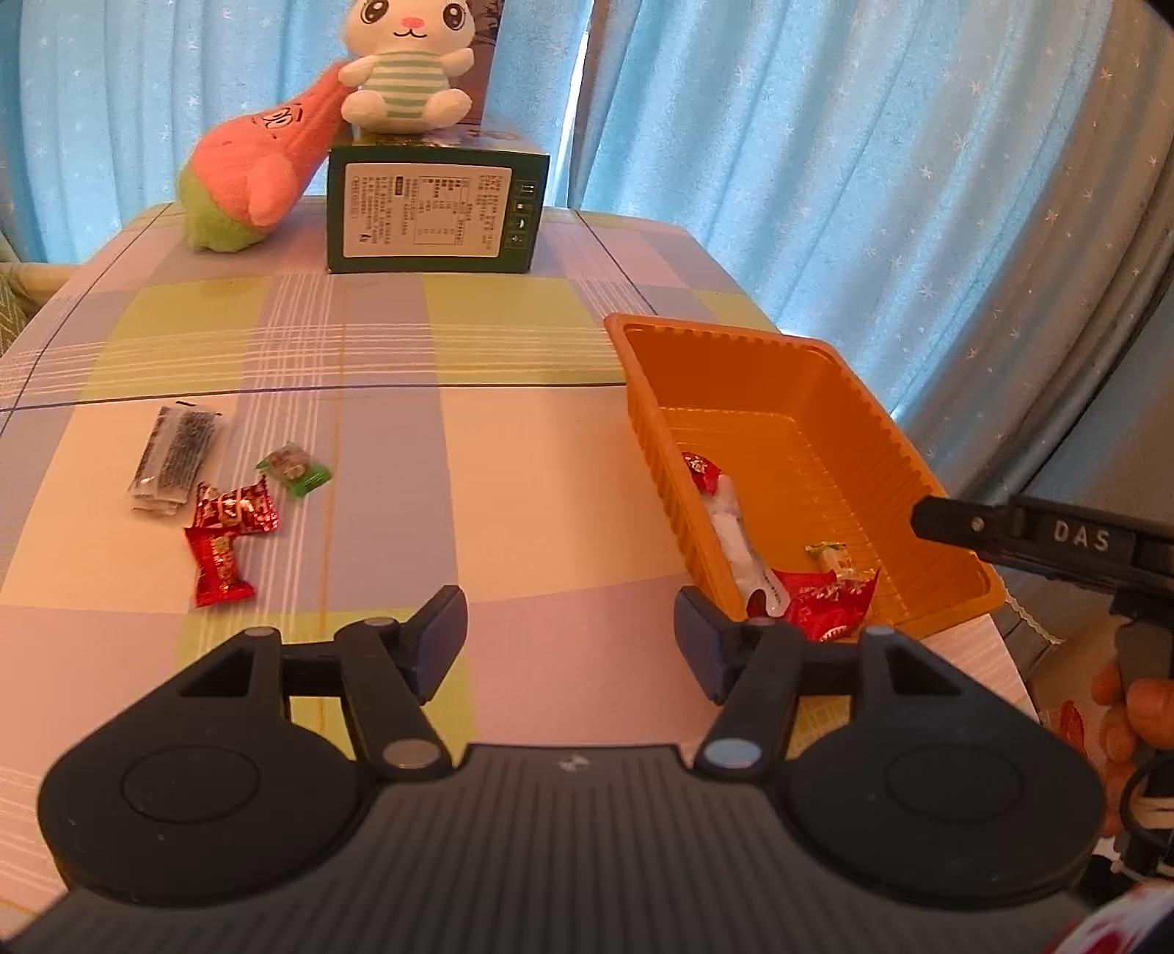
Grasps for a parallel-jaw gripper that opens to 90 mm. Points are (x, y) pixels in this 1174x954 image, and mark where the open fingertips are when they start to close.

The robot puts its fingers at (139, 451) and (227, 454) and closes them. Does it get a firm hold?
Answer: Yes

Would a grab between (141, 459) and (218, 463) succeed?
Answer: Yes

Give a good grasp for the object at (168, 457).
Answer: [[132, 466], [219, 483]]

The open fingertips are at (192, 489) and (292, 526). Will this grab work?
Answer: No

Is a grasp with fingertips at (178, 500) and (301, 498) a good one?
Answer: No

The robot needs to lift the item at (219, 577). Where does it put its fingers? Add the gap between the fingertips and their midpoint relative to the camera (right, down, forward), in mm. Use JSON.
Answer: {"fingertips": [[172, 550], [285, 545]], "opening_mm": 69, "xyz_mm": [-184, 45, 249]}

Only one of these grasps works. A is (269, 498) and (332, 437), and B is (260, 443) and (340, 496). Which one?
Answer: B

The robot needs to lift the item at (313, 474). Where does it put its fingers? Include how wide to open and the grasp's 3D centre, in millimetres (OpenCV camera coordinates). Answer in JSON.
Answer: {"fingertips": [[234, 450], [345, 499]], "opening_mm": 86, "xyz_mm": [-169, 6, 293]}

